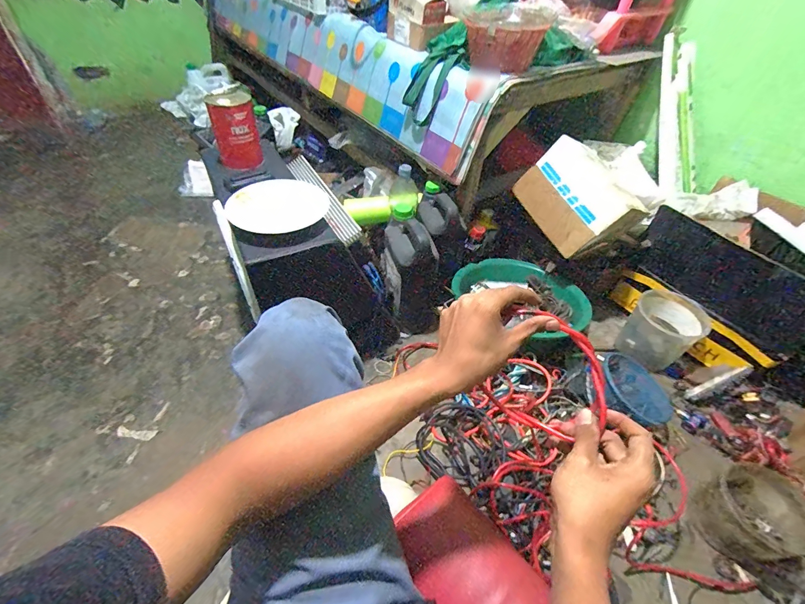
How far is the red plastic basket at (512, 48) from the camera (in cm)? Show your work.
Edges: (463, 19), (549, 28)
Actual size: about 20.1 cm
Apparent size = sqrt((549 - 463)^2 + (28 - 19)^2) = 86 px
Focal length: about 370 px
Distance from the camera = focal length * actual size / apparent size = 370 * 20.1 / 86 = 86.5 cm
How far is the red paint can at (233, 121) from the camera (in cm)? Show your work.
Edges: (224, 87), (247, 170)
Actual size: about 20.4 cm
Apparent size = sqrt((247 - 224)^2 + (170 - 87)^2) = 86 px
Distance from the camera = focal length * actual size / apparent size = 370 * 20.4 / 86 = 87.8 cm
